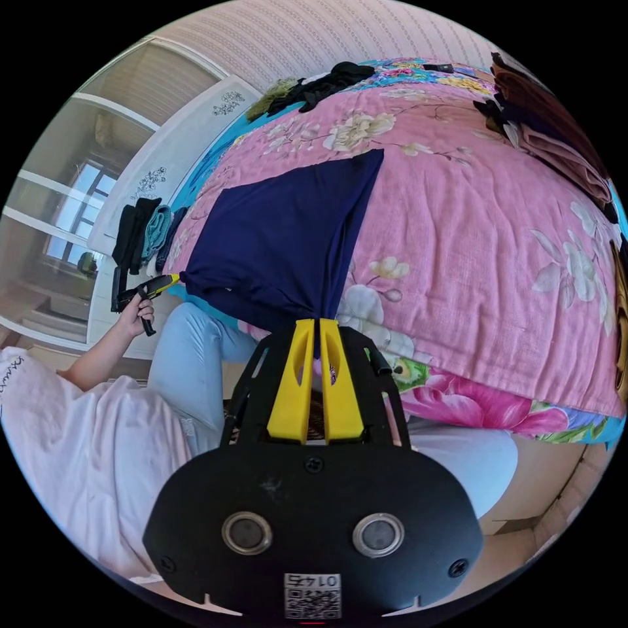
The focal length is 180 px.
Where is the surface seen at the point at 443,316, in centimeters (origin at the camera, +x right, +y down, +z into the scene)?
(11.9, -0.3, 14.6)

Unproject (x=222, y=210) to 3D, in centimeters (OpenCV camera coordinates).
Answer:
(-23.0, -26.9, 36.9)

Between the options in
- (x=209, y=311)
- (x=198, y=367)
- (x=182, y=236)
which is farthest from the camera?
(x=182, y=236)

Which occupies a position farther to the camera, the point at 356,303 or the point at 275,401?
the point at 356,303

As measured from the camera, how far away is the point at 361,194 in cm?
19.7

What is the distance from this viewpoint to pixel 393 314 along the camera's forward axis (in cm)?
17.2

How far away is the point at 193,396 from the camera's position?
0.969 ft

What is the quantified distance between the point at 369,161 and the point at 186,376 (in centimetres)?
49.6

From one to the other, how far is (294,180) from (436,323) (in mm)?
318

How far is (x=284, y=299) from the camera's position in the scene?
231 mm

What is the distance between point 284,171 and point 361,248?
0.30 meters

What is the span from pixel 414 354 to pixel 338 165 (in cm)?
28.9

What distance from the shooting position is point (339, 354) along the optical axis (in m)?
0.09

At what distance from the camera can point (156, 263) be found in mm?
560

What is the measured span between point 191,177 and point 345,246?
4.460ft

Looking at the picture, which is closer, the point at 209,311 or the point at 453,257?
the point at 453,257

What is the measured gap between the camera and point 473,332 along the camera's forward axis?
13.0 centimetres

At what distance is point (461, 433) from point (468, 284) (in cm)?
16.1

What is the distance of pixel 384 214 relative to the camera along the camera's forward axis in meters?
0.19

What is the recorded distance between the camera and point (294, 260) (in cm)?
23.0

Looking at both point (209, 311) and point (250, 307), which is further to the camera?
point (209, 311)

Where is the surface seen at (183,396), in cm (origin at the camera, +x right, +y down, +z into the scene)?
(-25.6, 14.8, 28.2)

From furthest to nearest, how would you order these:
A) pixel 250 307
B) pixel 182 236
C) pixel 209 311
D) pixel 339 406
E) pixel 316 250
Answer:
pixel 182 236, pixel 209 311, pixel 250 307, pixel 316 250, pixel 339 406
